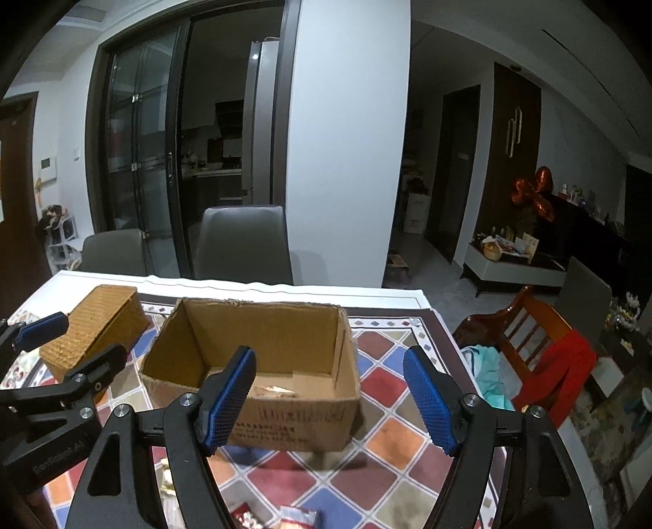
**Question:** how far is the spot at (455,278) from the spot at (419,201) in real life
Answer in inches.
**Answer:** About 53.3in

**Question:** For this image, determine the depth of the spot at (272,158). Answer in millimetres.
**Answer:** About 1182mm

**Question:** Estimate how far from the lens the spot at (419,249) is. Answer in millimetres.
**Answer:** About 2992mm

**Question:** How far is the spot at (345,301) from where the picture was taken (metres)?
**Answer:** About 0.616m

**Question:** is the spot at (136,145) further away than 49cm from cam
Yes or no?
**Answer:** Yes

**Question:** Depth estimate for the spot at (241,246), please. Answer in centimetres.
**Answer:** About 98.7cm

